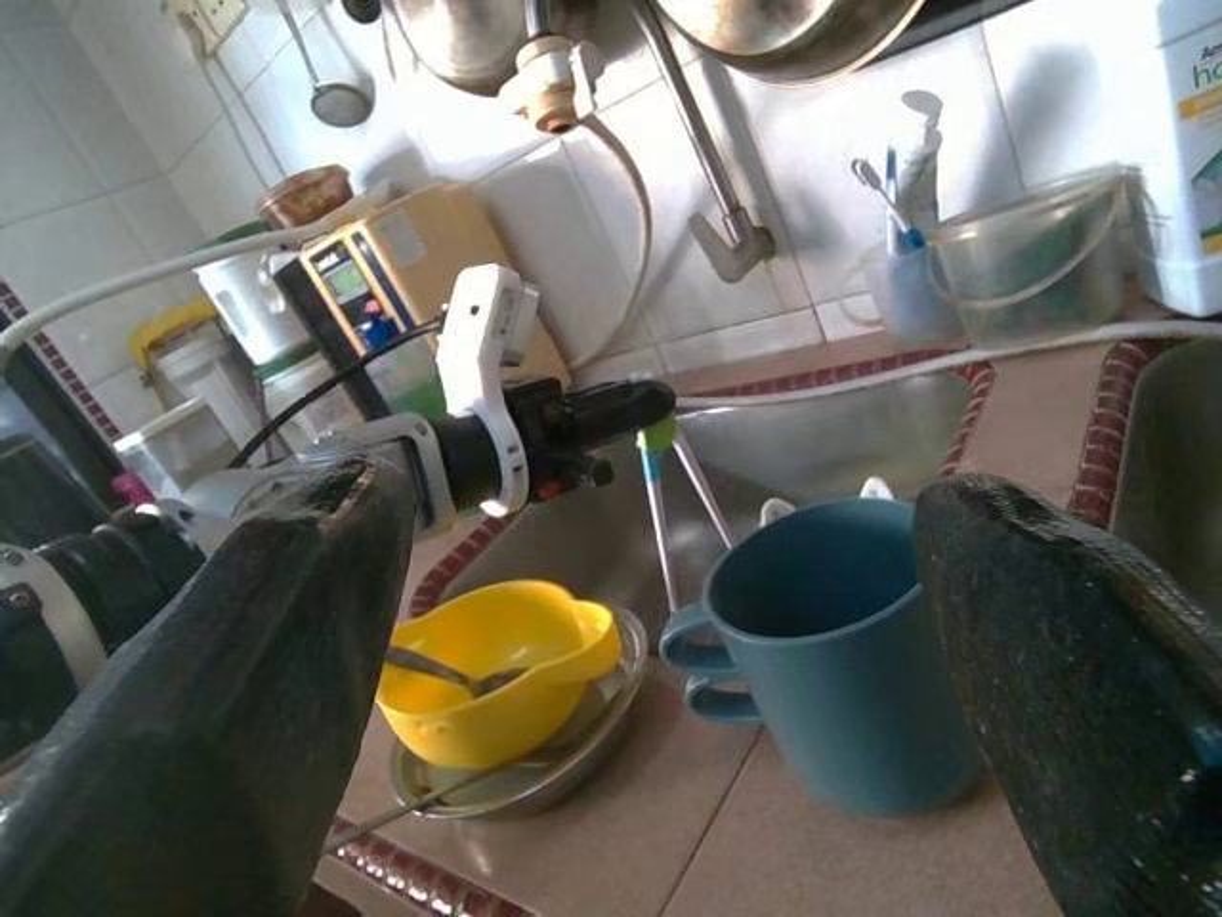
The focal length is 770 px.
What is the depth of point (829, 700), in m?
0.24
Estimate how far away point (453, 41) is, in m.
0.65
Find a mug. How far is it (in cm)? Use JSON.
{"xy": [871, 744], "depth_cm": 24.7}
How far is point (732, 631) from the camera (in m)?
0.25
